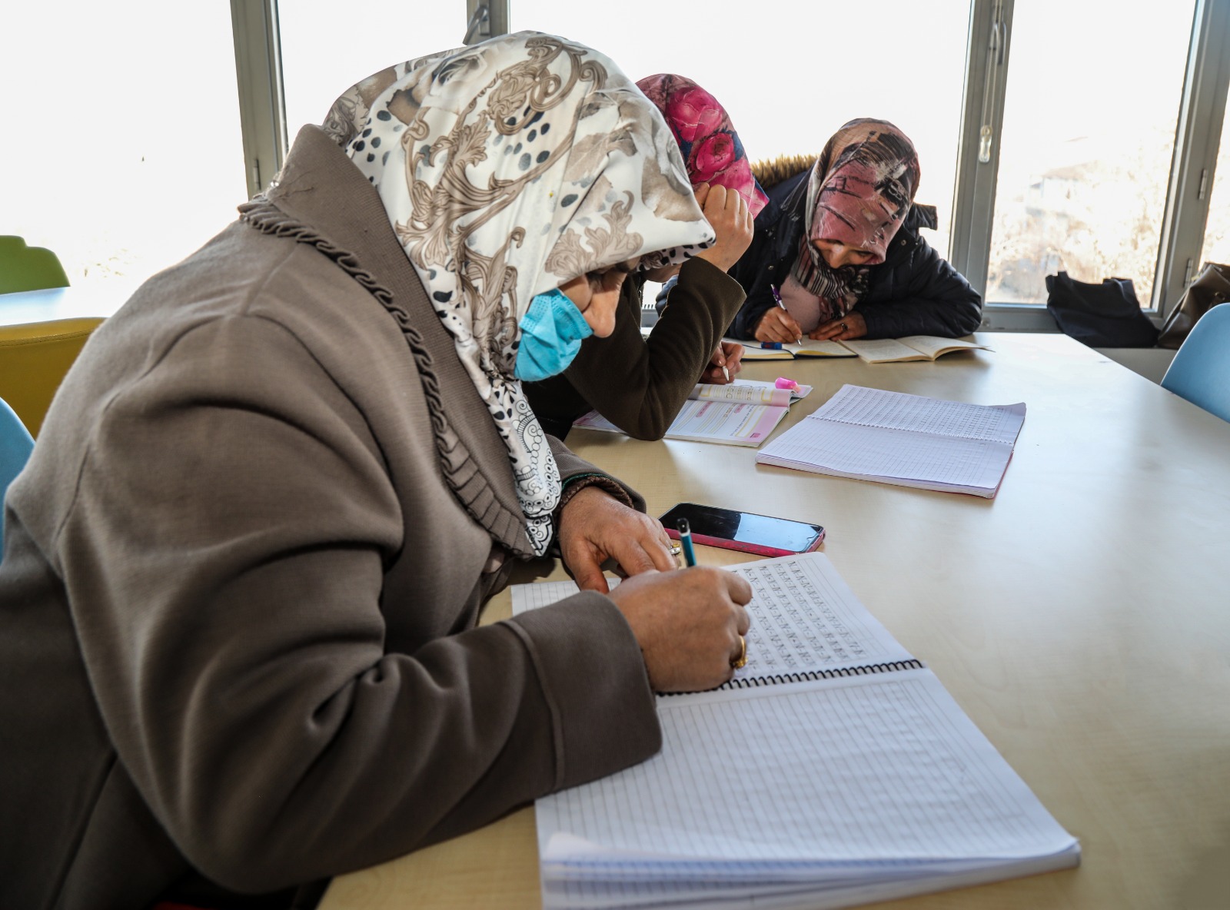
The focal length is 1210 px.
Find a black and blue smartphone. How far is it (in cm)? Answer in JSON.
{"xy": [744, 530], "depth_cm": 88.2}
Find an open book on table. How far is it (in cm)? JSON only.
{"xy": [902, 442], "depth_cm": 108.0}
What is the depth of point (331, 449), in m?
0.599
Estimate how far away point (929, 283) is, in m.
1.612
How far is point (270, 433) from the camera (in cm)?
57.6
